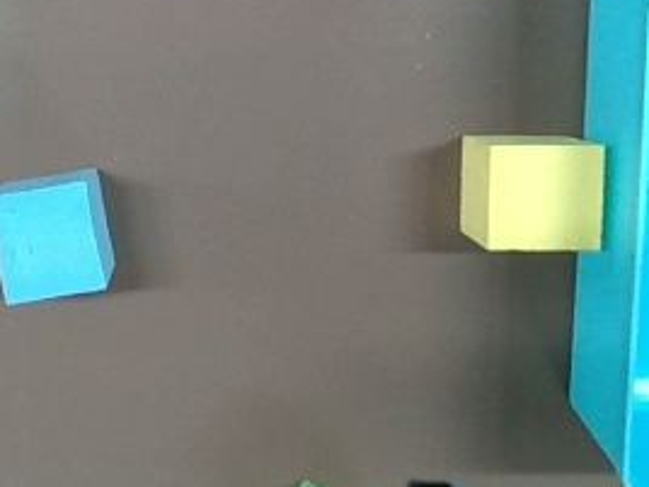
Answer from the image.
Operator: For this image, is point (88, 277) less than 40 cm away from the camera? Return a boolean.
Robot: False
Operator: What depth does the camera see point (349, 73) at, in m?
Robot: About 0.572 m.
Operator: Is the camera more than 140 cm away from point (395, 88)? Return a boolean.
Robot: False
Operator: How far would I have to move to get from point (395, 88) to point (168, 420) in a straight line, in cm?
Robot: About 25.3 cm.
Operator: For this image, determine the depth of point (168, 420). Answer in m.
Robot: About 0.602 m.
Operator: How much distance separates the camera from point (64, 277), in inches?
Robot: About 20.2 in.
